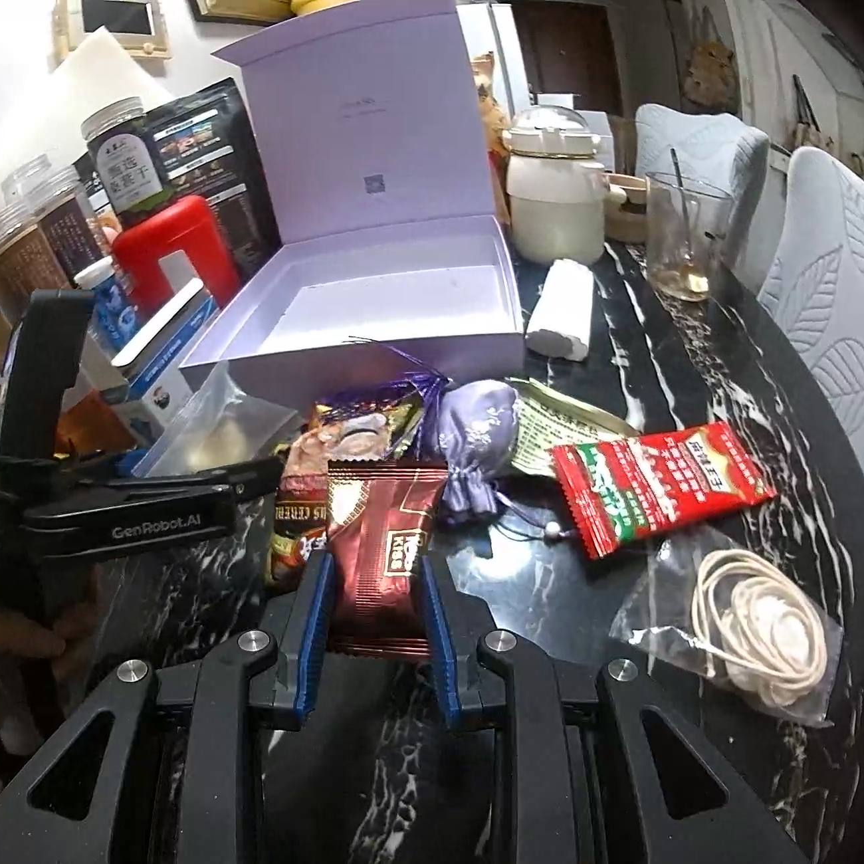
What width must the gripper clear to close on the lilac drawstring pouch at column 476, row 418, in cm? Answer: ~3.4 cm
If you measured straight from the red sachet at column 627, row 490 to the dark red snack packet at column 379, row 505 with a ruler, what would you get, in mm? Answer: ~115 mm
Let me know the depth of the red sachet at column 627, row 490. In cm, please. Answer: ~15.9 cm
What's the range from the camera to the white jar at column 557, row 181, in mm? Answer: ~271 mm
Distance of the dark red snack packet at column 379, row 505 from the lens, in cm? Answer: ~13.1 cm
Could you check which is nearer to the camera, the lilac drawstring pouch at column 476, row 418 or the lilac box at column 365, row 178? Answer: the lilac drawstring pouch
